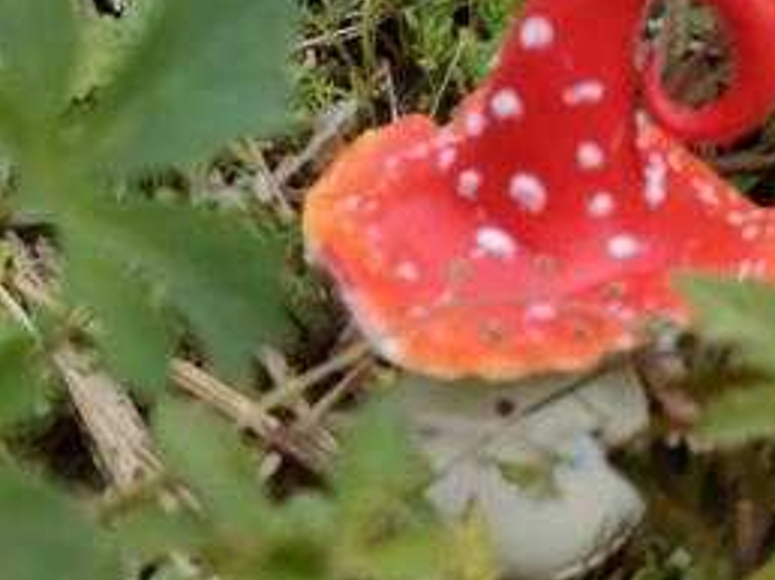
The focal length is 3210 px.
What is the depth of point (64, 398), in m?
0.493
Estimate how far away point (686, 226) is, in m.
0.463
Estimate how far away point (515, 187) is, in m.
0.461
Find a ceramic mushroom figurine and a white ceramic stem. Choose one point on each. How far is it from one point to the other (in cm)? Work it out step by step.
Ceramic mushroom figurine: at (557, 232), depth ~ 45.9 cm
White ceramic stem: at (533, 464), depth ~ 45.3 cm
Difference in the image plane ~ 3.2 cm
Depth difference = 45.9 - 45.3 = 0.6 cm
Distance = sqrt(difference in the image plane**2 + depth difference**2) = sqrt(3.2**2 + 0.6**2) = 3.3 cm
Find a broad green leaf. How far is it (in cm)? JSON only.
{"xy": [199, 58], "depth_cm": 39.7}
